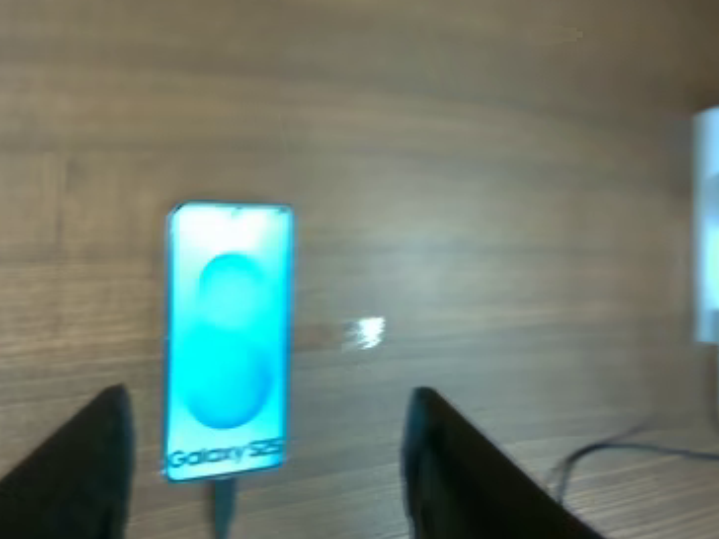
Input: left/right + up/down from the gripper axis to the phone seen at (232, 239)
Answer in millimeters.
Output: To center the phone seen at (232, 239) on the tool axis, the gripper moves 26 mm to the left and 103 mm down.
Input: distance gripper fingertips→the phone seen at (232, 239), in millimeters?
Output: The fingertips are 253 mm from the phone seen at (232, 239).
